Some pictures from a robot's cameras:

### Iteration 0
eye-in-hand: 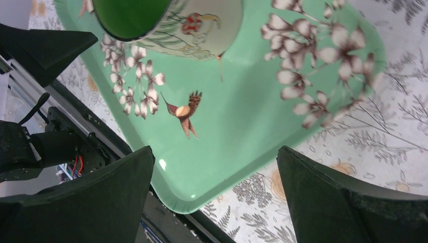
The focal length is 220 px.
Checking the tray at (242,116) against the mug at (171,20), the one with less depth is the mug.
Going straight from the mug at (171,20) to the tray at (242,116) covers 12.9 centimeters.
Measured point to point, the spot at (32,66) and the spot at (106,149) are 19.2 centimeters apart.

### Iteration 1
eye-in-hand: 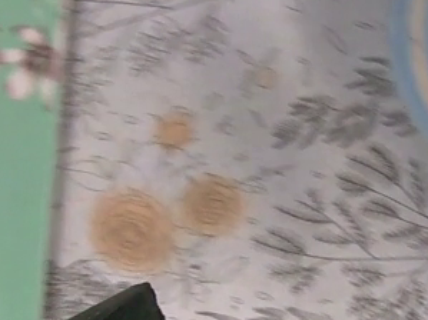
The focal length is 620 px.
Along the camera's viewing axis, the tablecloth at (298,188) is 27.9 centimeters out.
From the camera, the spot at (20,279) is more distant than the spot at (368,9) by 6.2 centimeters.
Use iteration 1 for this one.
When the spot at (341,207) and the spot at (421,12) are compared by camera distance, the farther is the spot at (341,207).
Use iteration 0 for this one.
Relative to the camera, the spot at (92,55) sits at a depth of 37.0 centimeters.
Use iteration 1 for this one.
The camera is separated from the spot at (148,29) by 28.8 centimeters.
